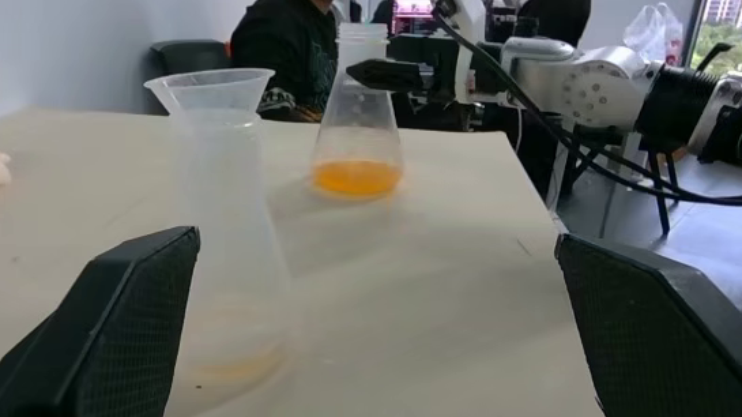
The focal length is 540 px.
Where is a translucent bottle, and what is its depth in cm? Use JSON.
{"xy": [357, 157], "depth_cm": 47.0}
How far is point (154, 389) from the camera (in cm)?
7.9
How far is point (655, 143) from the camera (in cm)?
37.3
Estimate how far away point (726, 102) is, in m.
0.34
